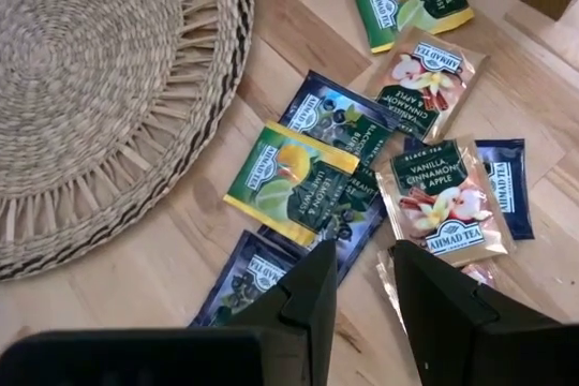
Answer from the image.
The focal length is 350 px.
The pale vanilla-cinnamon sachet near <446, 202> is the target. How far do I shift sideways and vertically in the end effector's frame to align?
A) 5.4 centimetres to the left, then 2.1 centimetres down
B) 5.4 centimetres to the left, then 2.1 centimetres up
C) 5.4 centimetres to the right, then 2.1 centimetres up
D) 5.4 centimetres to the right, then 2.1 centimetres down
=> D
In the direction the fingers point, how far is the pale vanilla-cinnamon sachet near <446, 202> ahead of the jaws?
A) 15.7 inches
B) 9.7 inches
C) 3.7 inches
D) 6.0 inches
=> C
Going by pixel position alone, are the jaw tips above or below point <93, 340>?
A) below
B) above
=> B
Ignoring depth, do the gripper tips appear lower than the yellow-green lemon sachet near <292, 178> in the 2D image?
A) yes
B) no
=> A
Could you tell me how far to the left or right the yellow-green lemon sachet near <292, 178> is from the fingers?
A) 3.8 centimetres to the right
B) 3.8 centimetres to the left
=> B
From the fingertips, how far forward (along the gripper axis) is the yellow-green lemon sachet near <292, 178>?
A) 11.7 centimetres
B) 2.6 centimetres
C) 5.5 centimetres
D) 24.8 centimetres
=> A
